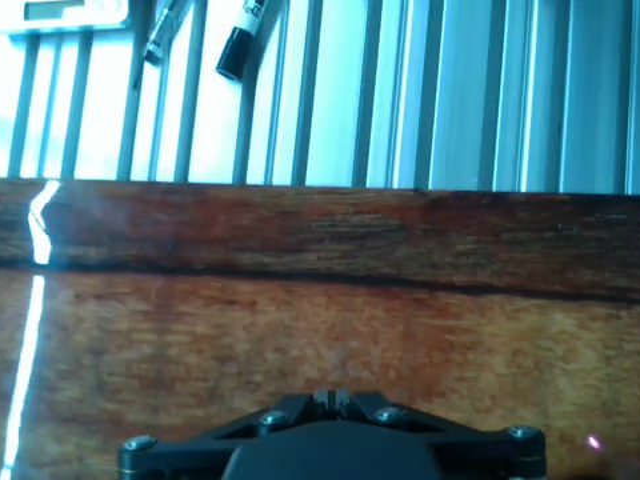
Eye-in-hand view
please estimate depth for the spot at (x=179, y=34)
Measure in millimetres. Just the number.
416
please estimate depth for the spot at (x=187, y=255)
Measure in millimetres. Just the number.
396
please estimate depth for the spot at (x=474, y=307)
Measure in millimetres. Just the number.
365
